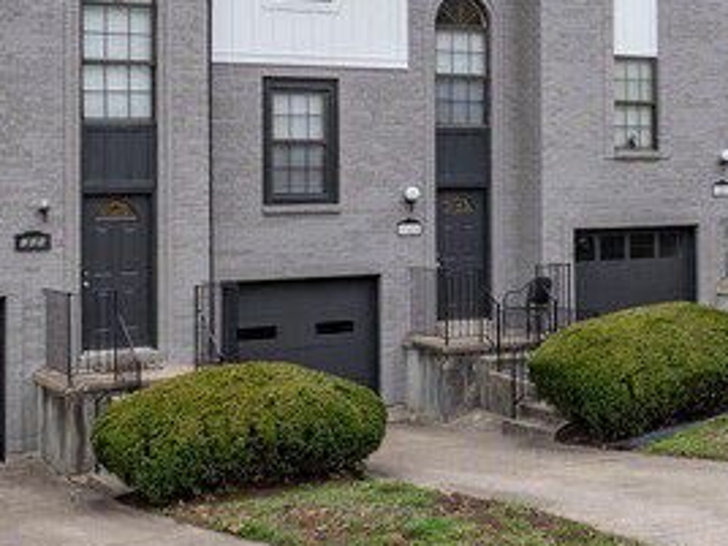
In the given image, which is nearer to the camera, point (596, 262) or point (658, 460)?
point (658, 460)

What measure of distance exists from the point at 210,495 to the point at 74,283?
5.55 metres

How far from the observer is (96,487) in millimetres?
14656

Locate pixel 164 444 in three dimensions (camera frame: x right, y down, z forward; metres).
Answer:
(-1.86, 1.59, 12.81)

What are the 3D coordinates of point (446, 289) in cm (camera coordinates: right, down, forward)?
(129, 25, 2050)

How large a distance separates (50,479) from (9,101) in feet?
15.6

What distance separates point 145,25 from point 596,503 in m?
9.56

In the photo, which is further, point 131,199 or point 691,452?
point 131,199

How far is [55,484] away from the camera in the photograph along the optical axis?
15689 millimetres

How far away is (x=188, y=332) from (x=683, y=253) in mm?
8497

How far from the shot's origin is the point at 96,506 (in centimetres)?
1368

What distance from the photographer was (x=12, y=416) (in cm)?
1732

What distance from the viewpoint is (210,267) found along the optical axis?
18470mm

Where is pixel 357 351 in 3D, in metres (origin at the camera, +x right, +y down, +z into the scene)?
(-0.08, 1.16, 19.97)

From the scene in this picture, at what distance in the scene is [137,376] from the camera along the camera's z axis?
16.7 meters

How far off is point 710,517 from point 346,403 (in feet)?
13.1

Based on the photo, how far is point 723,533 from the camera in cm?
1039

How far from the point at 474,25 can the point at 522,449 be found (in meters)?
7.65

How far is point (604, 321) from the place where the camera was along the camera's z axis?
16065 millimetres

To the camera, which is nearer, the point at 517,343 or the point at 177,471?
the point at 177,471

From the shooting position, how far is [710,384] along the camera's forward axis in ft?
50.5
